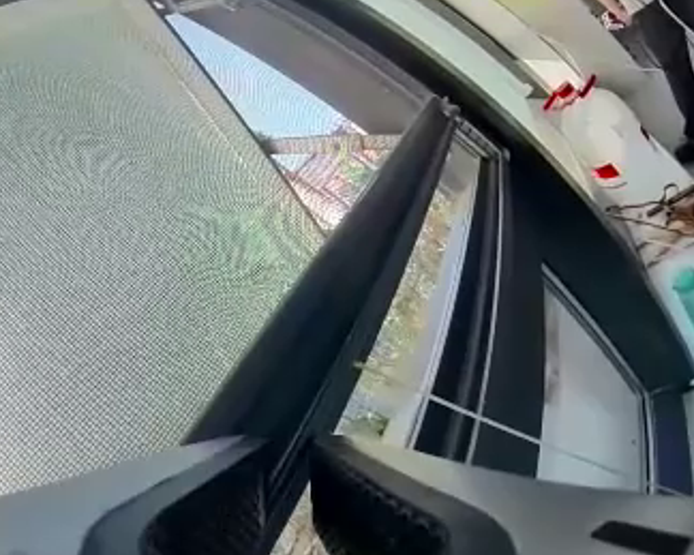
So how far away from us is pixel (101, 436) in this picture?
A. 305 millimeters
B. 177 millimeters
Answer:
A. 305 millimeters
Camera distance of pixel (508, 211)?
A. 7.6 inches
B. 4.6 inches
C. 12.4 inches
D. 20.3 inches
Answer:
C. 12.4 inches
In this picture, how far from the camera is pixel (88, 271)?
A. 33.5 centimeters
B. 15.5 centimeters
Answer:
A. 33.5 centimeters
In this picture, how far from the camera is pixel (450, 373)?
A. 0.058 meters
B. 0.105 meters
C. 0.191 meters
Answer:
C. 0.191 meters
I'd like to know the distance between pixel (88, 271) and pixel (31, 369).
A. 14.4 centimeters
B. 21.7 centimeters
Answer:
A. 14.4 centimeters
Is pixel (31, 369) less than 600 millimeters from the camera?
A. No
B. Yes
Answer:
B. Yes
